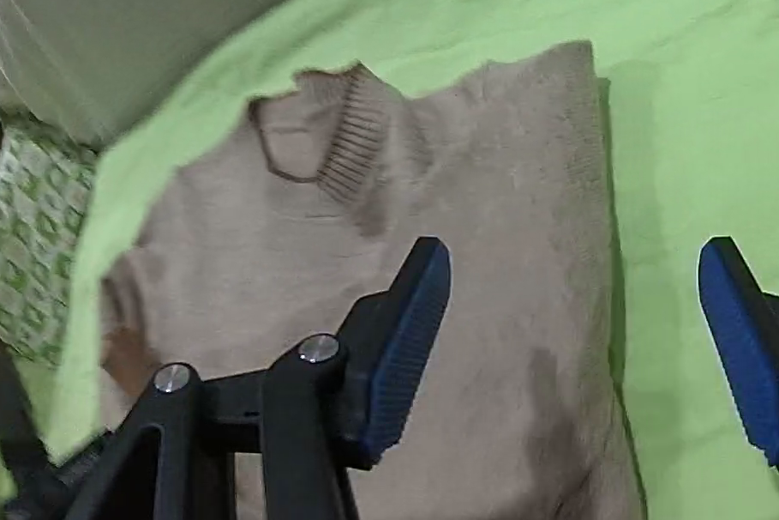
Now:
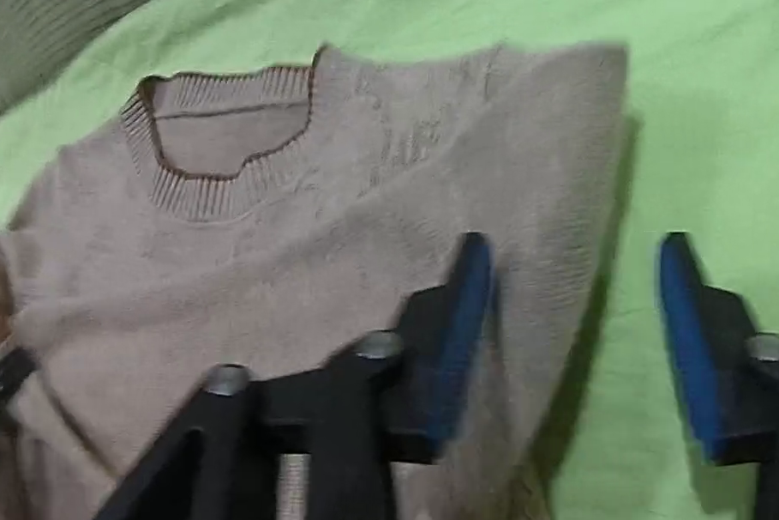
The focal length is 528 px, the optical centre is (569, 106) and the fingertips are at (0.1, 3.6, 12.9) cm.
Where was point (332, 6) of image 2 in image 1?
[413, 12]
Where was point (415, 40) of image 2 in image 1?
[489, 37]
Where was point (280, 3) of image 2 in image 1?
[366, 16]
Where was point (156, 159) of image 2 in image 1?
[267, 167]
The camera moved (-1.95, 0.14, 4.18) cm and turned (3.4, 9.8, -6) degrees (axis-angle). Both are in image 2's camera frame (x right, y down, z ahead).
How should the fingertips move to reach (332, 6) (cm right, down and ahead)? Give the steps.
Match in image 1: (413, 12)
Lens distortion: too large to triangulate
Depth by eye ≈ 26.1 cm
Right of the camera ≈ -12.8 cm
Down from the camera ≈ -5.4 cm
Offset = (right, down, depth) - fingertips = (-12.8, -5.4, 26.1) - (0.1, 3.6, 12.9) = (-12.9, -9.0, 13.2) cm
Between the fingers? no
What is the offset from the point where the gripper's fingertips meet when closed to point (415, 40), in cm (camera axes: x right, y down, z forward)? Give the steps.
Match in image 1: (489, 37)
Lens distortion: too large to triangulate
Depth by eye ≈ 23.4 cm
Right of the camera ≈ -7.1 cm
Down from the camera ≈ -3.0 cm
Offset = (right, down, depth) - fingertips = (-7.1, -3.0, 23.4) - (0.1, 3.6, 12.9) = (-7.2, -6.6, 10.5) cm
Between the fingers? no
